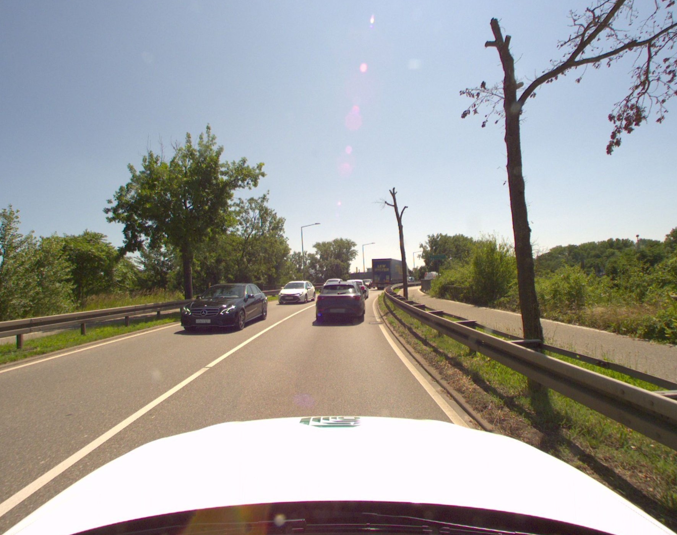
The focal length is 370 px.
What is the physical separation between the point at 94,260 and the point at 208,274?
8.25 meters

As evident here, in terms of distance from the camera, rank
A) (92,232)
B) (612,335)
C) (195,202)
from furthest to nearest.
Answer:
1. (92,232)
2. (195,202)
3. (612,335)

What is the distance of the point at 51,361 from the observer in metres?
7.20

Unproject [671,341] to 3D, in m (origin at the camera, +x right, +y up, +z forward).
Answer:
(5.71, -1.26, 6.56)

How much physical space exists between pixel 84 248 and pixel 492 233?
2243 centimetres

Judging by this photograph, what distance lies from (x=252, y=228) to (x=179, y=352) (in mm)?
28567

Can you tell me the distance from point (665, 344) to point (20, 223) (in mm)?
20503

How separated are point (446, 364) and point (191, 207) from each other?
15678 mm

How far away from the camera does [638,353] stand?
5.99 metres

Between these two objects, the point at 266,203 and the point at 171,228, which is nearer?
the point at 171,228

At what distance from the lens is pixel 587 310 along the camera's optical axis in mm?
9093

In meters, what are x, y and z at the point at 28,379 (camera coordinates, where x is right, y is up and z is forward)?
(-4.96, -1.77, 5.69)

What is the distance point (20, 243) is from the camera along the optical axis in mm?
14644

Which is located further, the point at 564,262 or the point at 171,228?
the point at 171,228

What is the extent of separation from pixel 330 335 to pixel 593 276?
751cm

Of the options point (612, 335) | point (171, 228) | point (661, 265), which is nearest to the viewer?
point (612, 335)

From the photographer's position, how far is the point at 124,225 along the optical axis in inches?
648

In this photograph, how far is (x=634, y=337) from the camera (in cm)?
714

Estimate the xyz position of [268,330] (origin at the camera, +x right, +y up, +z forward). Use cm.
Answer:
(-218, -191, 1129)

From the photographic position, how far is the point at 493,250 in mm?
15296

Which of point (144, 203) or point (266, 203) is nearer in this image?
point (144, 203)

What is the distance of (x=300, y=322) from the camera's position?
1316cm

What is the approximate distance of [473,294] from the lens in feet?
54.5
